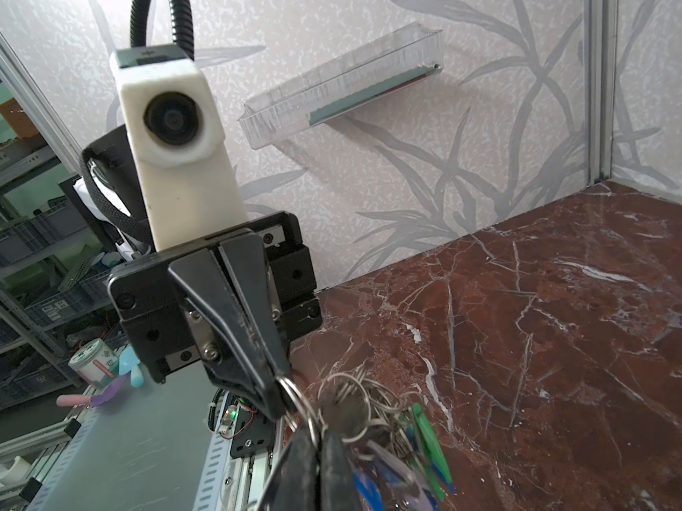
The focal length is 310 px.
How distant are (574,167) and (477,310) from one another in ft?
1.50

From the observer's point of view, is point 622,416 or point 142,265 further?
point 622,416

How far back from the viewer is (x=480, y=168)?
2.426 ft

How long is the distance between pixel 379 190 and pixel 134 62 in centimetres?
64.9

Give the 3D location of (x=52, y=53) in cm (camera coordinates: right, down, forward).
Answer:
(-55.0, -36.2, 56.1)

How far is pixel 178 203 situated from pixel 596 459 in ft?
1.41

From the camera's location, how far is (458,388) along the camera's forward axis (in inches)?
17.10

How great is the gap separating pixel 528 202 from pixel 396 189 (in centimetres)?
31.4

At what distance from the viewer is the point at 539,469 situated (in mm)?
335

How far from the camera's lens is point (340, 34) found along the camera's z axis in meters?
0.60

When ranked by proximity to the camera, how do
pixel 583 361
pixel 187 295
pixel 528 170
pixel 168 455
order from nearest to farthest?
pixel 187 295 → pixel 583 361 → pixel 168 455 → pixel 528 170

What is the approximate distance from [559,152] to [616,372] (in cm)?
50.9

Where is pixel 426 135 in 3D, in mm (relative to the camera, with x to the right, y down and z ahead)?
(177, -239, 697)

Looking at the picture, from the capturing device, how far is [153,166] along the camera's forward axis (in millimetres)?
126

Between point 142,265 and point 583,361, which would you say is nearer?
point 142,265

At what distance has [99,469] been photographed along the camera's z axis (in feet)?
1.73

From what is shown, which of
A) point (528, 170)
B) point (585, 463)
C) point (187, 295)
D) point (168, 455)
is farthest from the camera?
point (528, 170)

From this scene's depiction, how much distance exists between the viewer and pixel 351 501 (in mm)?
64

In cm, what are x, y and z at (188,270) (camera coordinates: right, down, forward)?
(-6.8, 0.6, 13.5)

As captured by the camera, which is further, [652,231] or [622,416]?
[652,231]

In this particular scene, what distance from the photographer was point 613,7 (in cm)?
60.3

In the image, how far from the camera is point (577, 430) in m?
0.35

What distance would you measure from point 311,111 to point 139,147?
0.48 metres
